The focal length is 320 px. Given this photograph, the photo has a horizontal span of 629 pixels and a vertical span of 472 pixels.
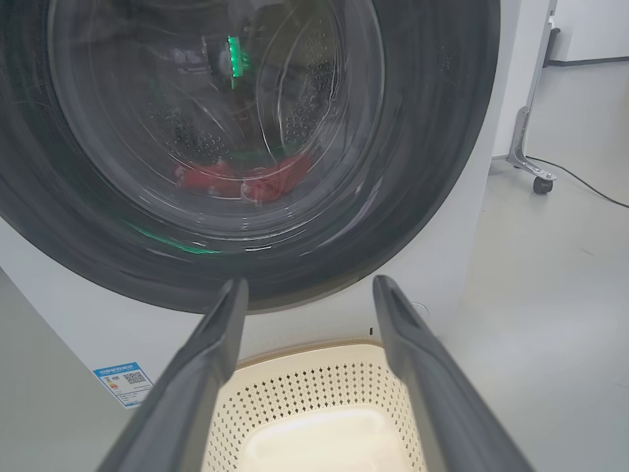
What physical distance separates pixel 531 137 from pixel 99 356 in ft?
5.748

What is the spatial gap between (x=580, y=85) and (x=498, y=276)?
93.55 inches

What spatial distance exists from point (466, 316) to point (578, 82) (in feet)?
8.631

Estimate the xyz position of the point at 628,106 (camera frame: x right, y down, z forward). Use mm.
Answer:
(1743, -723, 1760)

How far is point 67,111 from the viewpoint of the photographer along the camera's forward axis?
0.928ft

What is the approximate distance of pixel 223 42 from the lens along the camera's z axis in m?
0.317

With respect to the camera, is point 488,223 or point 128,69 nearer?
point 128,69

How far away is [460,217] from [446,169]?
0.411ft

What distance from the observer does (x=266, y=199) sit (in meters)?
0.414

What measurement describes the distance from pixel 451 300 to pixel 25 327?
0.947 m

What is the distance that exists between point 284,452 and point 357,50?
1.710 ft

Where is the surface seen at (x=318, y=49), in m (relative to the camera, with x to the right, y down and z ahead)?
(0.004, -0.187, 0.327)

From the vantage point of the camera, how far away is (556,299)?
661 millimetres

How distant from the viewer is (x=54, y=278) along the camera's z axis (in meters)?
0.341

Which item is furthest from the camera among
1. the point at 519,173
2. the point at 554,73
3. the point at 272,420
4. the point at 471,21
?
the point at 554,73

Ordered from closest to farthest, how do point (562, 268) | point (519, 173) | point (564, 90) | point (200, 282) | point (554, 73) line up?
point (200, 282)
point (562, 268)
point (519, 173)
point (564, 90)
point (554, 73)

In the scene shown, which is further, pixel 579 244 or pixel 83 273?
pixel 579 244

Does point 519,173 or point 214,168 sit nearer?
point 214,168

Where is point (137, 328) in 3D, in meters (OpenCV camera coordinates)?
(-0.232, 0.123, 0.402)

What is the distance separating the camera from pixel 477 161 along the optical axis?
15.09 inches

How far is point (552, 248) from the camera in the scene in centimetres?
80.2

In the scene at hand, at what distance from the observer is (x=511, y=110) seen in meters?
1.024

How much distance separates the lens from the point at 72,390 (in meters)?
0.560
